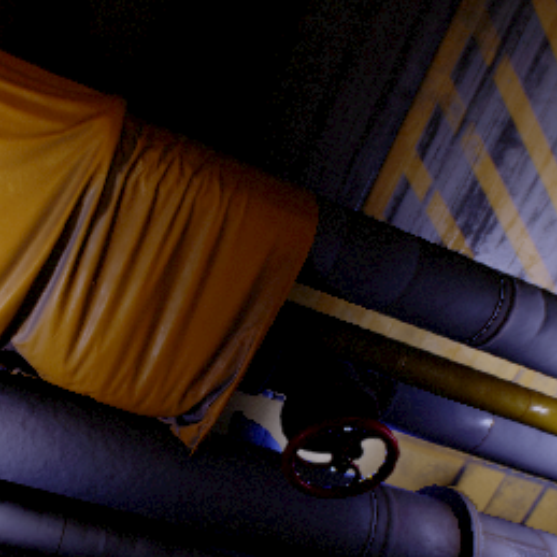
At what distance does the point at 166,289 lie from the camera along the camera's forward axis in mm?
3847

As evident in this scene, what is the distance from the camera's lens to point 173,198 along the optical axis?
3.70 meters

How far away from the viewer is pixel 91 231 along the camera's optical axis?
362 centimetres

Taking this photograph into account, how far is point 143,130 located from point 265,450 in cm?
224

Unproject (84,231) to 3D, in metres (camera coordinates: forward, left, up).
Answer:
(3.56, 1.02, 0.24)

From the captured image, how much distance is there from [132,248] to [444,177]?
270cm

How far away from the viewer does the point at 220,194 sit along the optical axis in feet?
12.4

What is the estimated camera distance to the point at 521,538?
522cm

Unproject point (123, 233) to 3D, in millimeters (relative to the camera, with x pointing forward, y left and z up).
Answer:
(3695, 848, 228)

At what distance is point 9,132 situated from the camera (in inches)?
133

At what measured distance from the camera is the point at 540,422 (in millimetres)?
4940

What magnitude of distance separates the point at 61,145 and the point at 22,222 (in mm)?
431

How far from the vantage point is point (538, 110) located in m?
5.58

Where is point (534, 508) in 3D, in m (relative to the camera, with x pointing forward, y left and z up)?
(6.56, -2.32, -2.17)

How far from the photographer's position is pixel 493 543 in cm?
505
